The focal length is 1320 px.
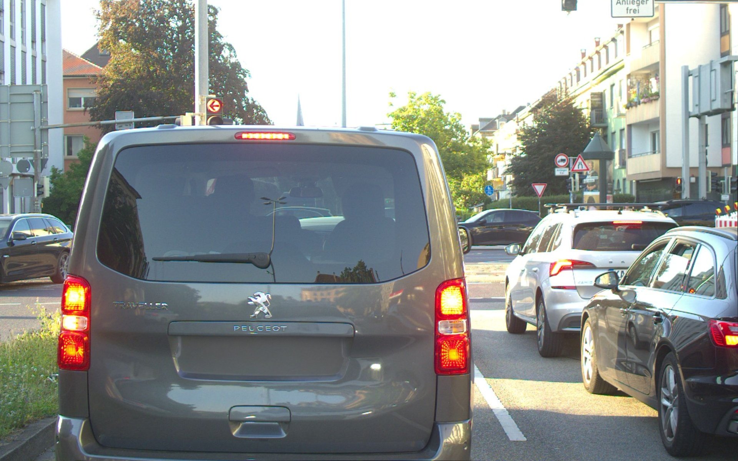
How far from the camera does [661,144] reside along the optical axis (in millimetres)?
73181

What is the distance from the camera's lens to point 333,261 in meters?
5.50

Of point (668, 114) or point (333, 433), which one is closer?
point (333, 433)

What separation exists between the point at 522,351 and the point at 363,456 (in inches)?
365

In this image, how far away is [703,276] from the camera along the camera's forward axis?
27.4ft

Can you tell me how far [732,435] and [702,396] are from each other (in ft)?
1.00

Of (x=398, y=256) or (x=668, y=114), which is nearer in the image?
(x=398, y=256)

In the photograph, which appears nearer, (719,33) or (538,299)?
(538,299)

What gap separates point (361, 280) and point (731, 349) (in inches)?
112

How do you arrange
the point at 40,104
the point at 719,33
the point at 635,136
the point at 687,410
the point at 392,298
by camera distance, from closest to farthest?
the point at 392,298 → the point at 687,410 → the point at 40,104 → the point at 719,33 → the point at 635,136

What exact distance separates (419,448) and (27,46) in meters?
76.3

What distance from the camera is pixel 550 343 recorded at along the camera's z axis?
13860 mm

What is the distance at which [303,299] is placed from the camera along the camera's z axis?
18.0ft

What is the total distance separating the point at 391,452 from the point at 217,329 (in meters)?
0.89

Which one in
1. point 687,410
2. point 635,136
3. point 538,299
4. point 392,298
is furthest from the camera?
point 635,136

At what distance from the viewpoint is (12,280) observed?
2497 cm

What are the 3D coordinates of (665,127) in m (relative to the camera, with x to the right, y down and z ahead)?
(16.45, -5.39, 72.41)

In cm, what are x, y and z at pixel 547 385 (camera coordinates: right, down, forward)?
(161, 141, 1168)

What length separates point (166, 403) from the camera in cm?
553

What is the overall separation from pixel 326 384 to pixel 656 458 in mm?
3503

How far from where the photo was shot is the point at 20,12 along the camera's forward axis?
7641 centimetres

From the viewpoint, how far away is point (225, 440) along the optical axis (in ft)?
18.0

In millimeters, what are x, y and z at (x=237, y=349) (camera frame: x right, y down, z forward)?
(-539, 512, 5513)
